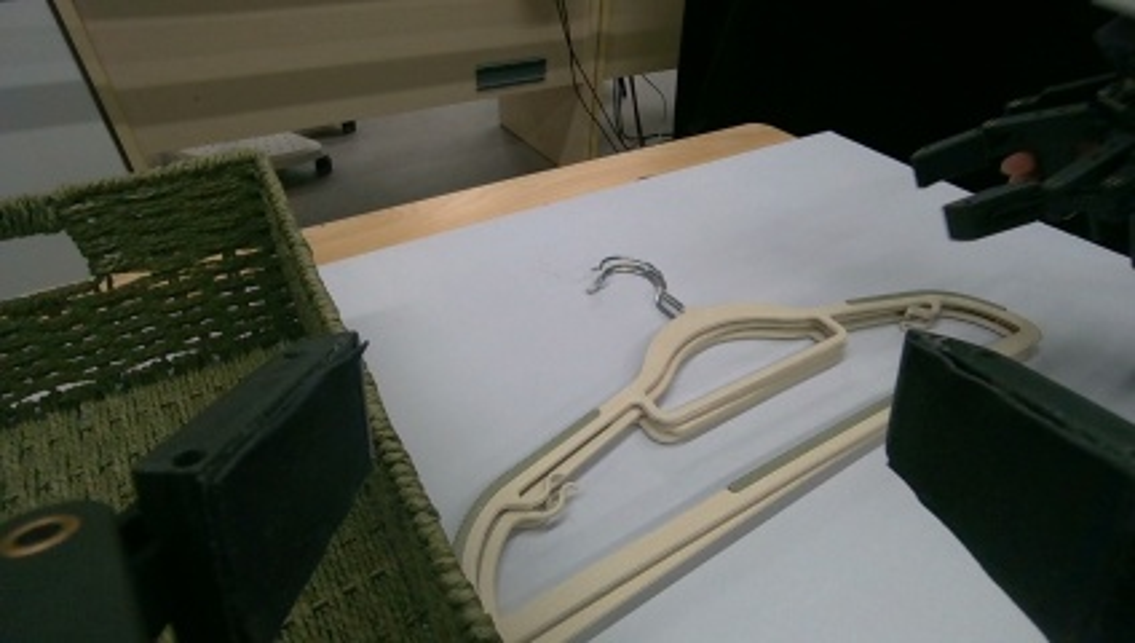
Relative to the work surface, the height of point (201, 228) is 8.6 cm.
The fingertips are 17.3 cm off the work surface.
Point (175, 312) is 4.0 cm above the work surface.
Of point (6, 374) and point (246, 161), point (246, 161) is higher.
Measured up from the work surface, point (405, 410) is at 0.0 cm.
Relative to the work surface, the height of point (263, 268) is 5.3 cm.
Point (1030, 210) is 11.7 cm above the work surface.
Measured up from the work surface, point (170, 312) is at 4.1 cm.
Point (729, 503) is 0.0 cm above the work surface.
